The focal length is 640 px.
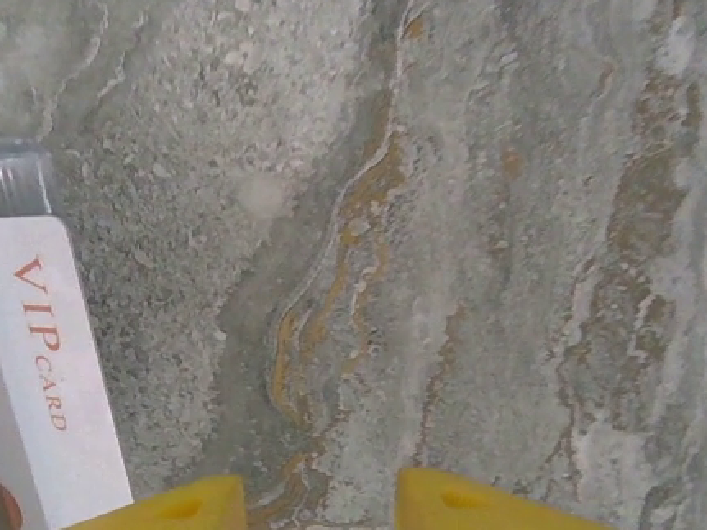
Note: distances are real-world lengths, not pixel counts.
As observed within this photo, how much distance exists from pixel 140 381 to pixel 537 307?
4.78 inches

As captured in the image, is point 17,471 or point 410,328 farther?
point 410,328

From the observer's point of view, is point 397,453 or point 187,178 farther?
point 397,453

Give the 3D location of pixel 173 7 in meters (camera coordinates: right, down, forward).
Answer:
(-0.043, -0.062, 0.150)

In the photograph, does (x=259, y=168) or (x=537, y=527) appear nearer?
(x=537, y=527)

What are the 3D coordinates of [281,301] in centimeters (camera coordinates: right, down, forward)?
(-2.0, 1.0, 17.6)

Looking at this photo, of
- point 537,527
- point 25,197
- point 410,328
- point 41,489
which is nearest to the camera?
point 537,527

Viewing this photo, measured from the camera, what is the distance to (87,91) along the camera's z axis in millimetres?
148

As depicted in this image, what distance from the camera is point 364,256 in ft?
0.595

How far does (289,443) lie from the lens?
18.8cm

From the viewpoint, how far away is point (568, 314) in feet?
0.688

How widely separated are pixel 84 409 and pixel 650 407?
7.80 inches

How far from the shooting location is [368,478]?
19.9 centimetres

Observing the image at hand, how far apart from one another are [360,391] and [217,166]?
78 mm

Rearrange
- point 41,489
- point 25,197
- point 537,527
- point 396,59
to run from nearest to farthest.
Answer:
point 537,527
point 41,489
point 25,197
point 396,59

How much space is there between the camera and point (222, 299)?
171mm

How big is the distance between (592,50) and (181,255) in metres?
0.132

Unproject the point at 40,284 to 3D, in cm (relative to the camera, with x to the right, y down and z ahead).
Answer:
(-4.9, 0.3, 9.7)

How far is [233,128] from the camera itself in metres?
0.161

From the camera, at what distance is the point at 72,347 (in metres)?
0.098

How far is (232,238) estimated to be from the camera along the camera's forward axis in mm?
168

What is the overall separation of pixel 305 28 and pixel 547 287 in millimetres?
108
